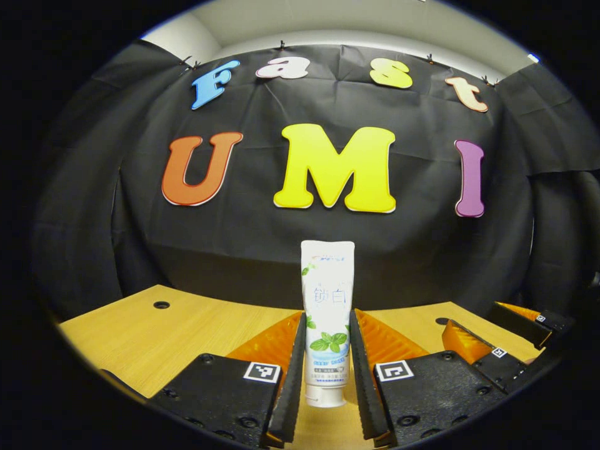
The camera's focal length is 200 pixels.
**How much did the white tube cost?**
The photo can't show that.

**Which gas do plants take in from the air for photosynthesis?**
Carbon dioxide

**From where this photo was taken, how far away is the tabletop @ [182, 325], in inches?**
14.8

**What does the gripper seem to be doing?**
It seems to be grasping, or about to grasp, the tube standing between its fingers.

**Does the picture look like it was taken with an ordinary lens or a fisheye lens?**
It looks like a fisheye lens, with curved lines and dark corners around a round view.

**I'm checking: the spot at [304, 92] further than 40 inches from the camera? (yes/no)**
No.

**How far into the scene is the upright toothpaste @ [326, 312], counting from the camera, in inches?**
4.6

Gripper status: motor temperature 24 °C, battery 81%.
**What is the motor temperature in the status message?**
24 °C

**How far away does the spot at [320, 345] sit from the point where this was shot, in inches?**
4.3

